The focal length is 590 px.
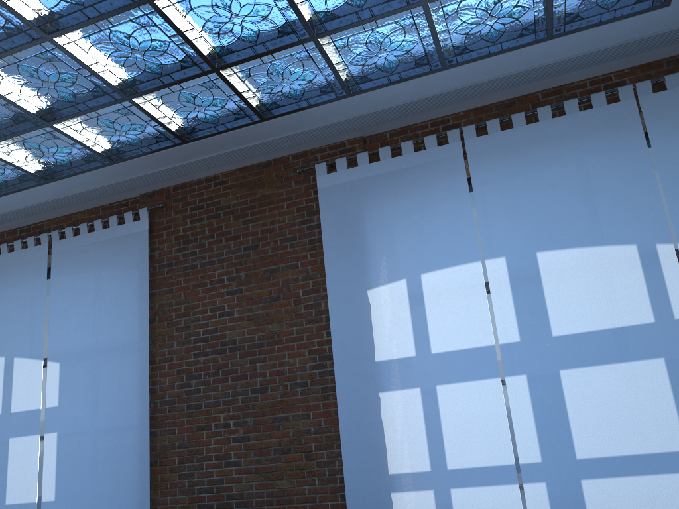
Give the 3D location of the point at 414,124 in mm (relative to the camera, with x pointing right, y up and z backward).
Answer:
(671, 1370, -5235)

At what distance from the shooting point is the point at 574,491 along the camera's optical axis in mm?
4062

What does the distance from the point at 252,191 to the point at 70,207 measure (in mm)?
2112

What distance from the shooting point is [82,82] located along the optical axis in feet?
14.0

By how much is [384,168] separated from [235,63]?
5.14ft

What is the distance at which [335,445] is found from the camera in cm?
478

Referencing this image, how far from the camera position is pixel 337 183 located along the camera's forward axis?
5241 millimetres

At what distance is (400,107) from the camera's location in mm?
4934

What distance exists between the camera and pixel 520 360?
14.4 feet

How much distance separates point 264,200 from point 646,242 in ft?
10.6

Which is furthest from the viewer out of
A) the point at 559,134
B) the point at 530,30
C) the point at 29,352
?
the point at 29,352

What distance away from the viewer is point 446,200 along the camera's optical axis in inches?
191

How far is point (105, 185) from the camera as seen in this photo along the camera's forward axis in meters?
5.79

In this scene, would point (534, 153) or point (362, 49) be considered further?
point (534, 153)

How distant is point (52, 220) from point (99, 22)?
3.34m

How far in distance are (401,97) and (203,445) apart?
344 cm

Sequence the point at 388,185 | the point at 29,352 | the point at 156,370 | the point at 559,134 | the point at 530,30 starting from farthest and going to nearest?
the point at 29,352 > the point at 156,370 > the point at 388,185 > the point at 559,134 > the point at 530,30

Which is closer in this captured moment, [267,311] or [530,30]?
[530,30]

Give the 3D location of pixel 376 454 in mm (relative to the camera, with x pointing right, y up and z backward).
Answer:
(292, -1375, -4578)

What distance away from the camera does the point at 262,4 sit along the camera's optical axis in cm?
369

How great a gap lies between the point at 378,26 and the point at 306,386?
113 inches

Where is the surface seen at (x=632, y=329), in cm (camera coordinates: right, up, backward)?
(208, -36, -417)

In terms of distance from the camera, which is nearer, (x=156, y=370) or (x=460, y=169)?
(x=460, y=169)
